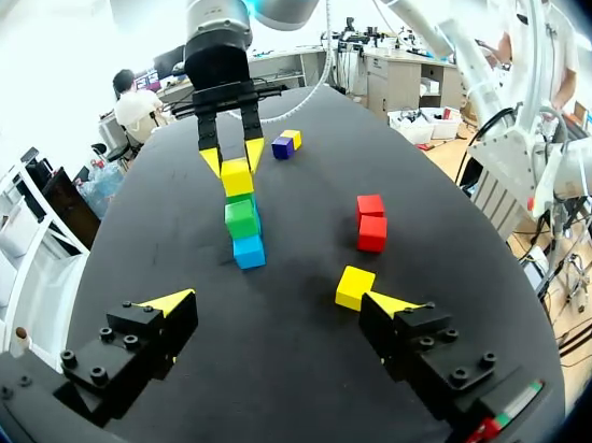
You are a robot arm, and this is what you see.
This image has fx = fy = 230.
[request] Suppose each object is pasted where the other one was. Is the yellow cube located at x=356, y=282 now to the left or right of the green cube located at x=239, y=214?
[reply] left
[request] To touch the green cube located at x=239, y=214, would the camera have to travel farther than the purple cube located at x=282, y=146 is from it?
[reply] no
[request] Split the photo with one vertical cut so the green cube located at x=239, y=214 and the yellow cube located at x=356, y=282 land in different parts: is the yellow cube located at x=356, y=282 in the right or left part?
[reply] right
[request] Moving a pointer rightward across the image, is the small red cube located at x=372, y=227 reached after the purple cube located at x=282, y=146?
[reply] yes
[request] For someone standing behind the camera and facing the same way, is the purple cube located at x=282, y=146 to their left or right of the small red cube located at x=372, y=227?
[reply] left
